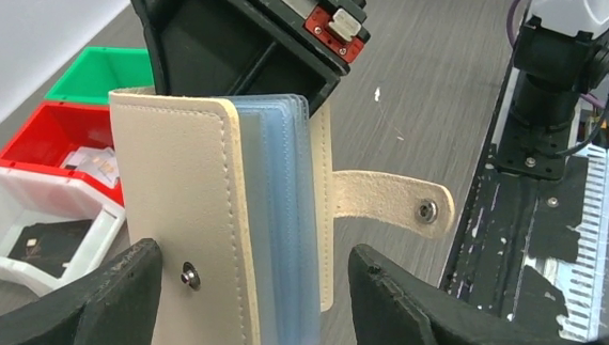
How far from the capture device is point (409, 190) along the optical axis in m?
0.188

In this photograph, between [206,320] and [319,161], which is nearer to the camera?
[206,320]

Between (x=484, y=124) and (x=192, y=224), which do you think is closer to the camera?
(x=192, y=224)

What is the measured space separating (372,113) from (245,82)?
50.2cm

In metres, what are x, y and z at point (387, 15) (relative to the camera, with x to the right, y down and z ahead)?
(0.134, -0.259, 0.792)

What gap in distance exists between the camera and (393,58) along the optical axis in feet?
2.356

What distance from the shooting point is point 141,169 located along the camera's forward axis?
148mm

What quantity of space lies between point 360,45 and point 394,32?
64.5 cm

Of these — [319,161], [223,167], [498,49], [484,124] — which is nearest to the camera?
[223,167]

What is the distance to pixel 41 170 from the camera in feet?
1.711

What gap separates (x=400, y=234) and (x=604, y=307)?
195 millimetres

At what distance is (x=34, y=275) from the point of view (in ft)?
1.450

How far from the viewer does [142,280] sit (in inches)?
4.79

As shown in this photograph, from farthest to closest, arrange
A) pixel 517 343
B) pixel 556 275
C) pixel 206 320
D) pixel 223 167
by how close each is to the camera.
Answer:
pixel 556 275 → pixel 206 320 → pixel 223 167 → pixel 517 343

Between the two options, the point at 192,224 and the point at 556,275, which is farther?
the point at 556,275

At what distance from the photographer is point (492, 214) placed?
52.4 centimetres

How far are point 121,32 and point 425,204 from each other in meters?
0.818

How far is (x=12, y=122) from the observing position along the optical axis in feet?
2.334

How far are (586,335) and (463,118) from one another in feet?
0.968

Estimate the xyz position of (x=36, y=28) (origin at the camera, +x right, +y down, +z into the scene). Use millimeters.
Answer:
(-459, -248, 759)

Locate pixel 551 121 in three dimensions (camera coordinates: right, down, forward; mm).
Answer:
(288, -59, 571)

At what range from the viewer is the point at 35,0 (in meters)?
0.745
